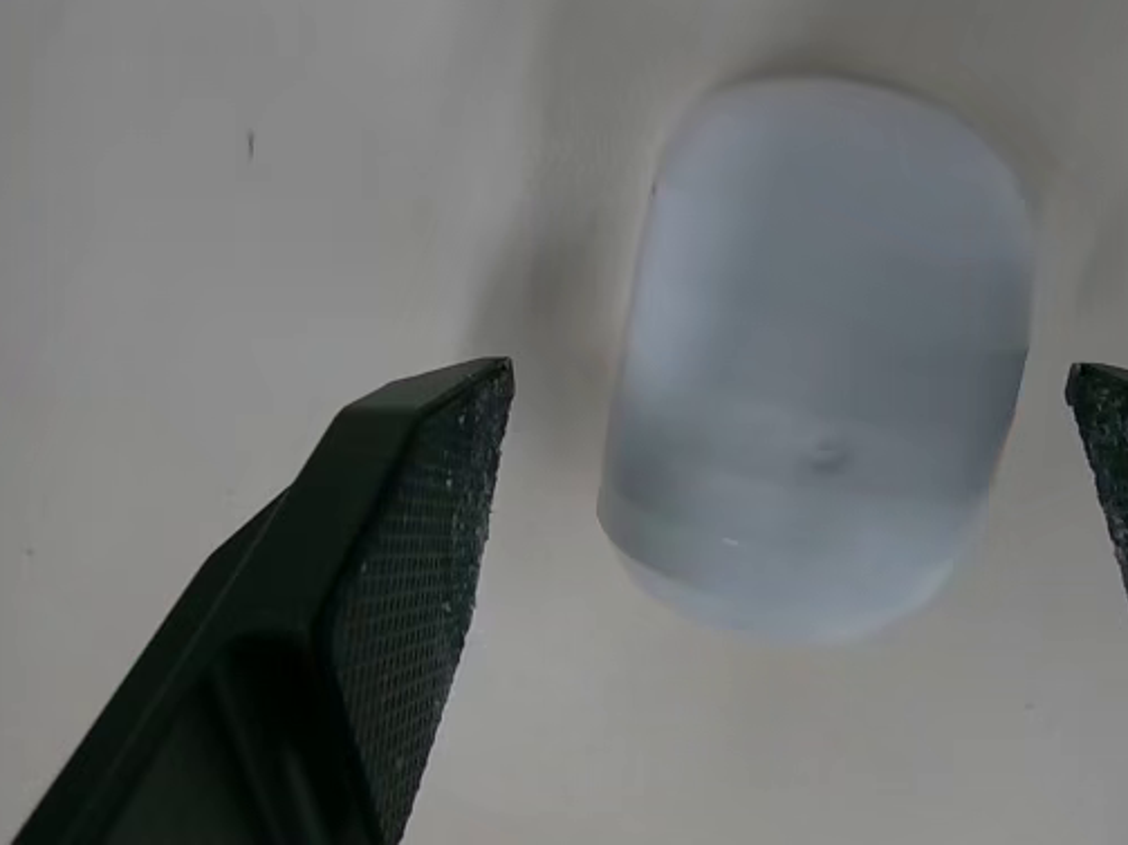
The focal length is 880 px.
| the translucent plastic lid at (821, 357) tip-to-tip length | 6.0 centimeters |
| breadth of the translucent plastic lid at (821, 357) | 4.2 centimeters |
